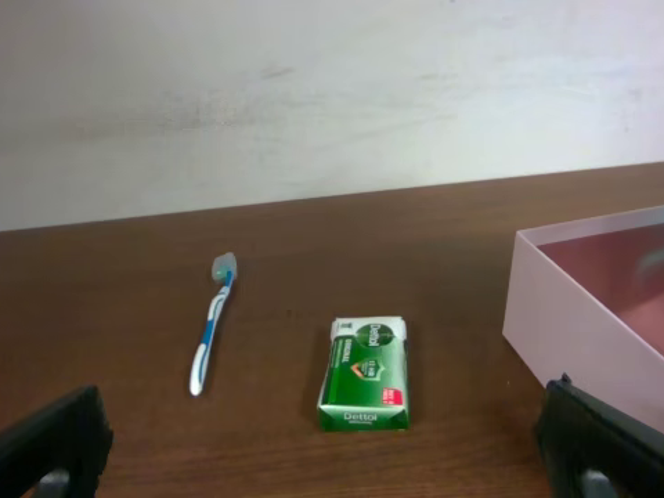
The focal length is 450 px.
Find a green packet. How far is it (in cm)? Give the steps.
Location: (363, 396)
Opposite edges: (325, 375), (406, 372)
Size in the image = √((406 − 325)² + (375 − 372)²) = 81 px
Real size ≈ 5.3 cm
Distance from the camera = focal length × real size / size in the image = 450 × 5.3 / 81 = 29.4 cm
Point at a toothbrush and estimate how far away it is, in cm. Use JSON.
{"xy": [224, 270], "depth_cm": 46.2}
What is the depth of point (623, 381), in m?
0.222
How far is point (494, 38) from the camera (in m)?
0.531
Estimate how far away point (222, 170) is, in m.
0.605
